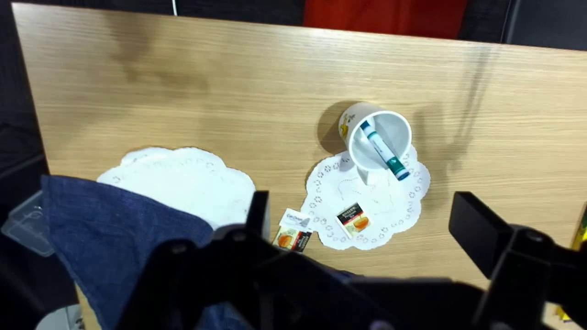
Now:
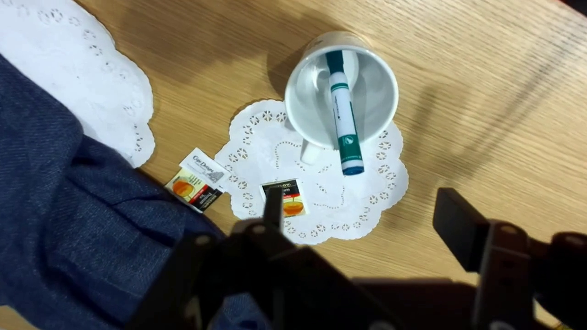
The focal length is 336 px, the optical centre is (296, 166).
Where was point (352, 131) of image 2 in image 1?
[392, 155]
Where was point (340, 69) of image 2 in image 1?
[367, 124]
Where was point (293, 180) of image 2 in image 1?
[356, 203]
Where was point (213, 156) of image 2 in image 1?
[299, 210]
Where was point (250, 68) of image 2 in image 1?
[308, 144]
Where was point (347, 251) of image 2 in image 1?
[408, 239]
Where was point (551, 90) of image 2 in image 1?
[487, 85]
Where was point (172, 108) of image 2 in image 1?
[267, 189]
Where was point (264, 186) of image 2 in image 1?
[338, 216]
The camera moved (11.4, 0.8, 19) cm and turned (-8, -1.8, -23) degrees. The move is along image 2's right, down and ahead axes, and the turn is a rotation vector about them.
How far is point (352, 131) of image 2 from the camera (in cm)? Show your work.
In image 1: (392, 155)
Lens distortion: small
With the camera's turn undone = (392, 155) rotated by (8, 1.8, 23) degrees = (410, 150)
Parallax in x = 410 − 352 = 58 px
Pixels from centre = 410 − 296 = 114 px
Depth = (focal length × move right − pixels from centre × move ahead) / parallax = (336 × 11.4 − 114 × 19) / 58 = (3830.4 − 2166) / 58 = 1664.4 / 58 = 28.7 cm
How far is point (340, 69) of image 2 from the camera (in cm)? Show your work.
In image 1: (367, 124)
Lens distortion: small
With the camera's turn undone = (367, 124) rotated by (8, 1.8, 23) degrees = (400, 111)
Parallax in x = 400 − 340 = 60 px
Pixels from centre = 400 − 296 = 104 px
Depth = (focal length × move right − pixels from centre × move ahead) / parallax = (336 × 11.4 − 104 × 19) / 60 = (3830.4 − 1976) / 60 = 1854.4 / 60 = 30.9 cm
